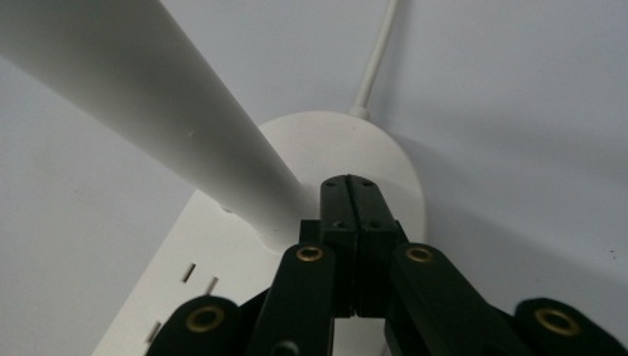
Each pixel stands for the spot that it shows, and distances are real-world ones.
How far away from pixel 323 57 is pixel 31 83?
0.285 m

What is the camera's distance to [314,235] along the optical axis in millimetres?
85

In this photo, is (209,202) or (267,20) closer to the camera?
(209,202)

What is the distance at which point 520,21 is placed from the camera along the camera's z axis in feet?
0.523

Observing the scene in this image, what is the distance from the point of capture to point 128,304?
0.128m

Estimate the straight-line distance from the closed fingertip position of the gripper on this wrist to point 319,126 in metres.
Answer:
0.038

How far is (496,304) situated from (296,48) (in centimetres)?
17.2

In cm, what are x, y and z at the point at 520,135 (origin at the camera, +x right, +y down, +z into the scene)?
(8.9, -1.8, 13.8)

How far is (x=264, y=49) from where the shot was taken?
0.693 feet

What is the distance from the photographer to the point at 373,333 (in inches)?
3.15

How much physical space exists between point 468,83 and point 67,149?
0.885 feet

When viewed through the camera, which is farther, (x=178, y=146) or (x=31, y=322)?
(x=31, y=322)

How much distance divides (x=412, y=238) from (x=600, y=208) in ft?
0.243

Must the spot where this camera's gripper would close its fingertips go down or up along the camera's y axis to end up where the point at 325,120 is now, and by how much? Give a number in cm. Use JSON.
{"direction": "up", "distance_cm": 3.1}

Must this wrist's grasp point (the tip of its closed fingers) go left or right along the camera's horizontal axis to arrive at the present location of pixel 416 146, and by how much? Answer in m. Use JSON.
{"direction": "right", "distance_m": 0.040}

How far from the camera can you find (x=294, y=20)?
0.215 metres

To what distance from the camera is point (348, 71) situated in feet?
0.593

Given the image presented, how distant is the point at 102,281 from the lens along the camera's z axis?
0.174 meters

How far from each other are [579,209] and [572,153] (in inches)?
0.94

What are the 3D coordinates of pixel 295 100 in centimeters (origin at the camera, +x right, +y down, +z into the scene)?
(-1.0, -4.4, 18.4)

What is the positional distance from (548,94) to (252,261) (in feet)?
0.475

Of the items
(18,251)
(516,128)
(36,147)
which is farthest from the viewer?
(36,147)

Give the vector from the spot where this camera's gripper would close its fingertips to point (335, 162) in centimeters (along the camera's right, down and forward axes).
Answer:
(0.0, -1.3, 1.4)

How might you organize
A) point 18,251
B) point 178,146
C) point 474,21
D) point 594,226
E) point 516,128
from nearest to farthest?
point 178,146 → point 594,226 → point 516,128 → point 474,21 → point 18,251

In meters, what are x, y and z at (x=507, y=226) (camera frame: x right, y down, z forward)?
(0.076, 0.019, 0.125)

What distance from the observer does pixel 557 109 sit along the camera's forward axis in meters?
0.137
